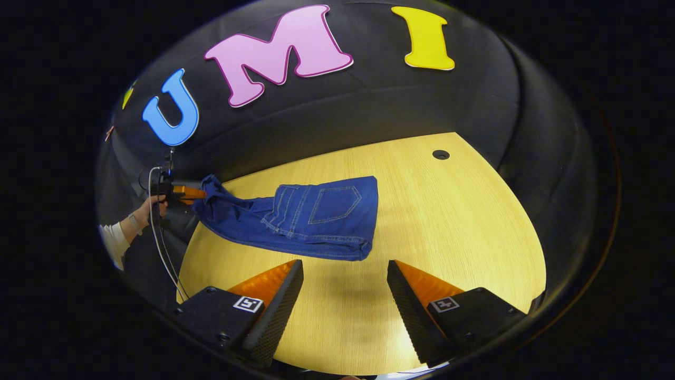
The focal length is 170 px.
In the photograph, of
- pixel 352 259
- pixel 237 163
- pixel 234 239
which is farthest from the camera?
pixel 237 163

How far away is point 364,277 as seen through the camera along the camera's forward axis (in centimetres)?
27.4

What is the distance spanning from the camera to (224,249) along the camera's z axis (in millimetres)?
417

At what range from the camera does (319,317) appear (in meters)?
0.232

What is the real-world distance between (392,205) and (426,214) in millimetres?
86

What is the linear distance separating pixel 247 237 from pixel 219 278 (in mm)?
186

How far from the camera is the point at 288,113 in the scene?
1.429 feet

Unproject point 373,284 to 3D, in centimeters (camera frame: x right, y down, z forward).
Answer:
(6.2, 18.4, 26.0)

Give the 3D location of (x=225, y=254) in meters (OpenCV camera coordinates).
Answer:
(-0.349, 0.212, 0.403)

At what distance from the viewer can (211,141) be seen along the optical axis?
18.26 inches

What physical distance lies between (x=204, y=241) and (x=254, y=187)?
32.9 cm

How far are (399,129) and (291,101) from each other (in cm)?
36.2

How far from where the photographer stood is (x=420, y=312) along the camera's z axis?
64mm

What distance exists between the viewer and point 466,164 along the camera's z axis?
0.377 meters

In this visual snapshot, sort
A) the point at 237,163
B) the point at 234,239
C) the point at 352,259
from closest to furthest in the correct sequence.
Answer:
the point at 352,259
the point at 234,239
the point at 237,163

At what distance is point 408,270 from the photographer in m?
0.117

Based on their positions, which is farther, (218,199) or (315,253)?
(218,199)

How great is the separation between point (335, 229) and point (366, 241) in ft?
0.243

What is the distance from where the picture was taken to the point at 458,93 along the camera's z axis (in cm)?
34.9

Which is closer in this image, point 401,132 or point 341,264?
point 341,264

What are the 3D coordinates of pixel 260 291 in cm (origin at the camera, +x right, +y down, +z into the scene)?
(-5.3, 7.5, 8.7)

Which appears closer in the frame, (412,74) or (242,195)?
(412,74)

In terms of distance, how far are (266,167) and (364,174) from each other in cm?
40.8
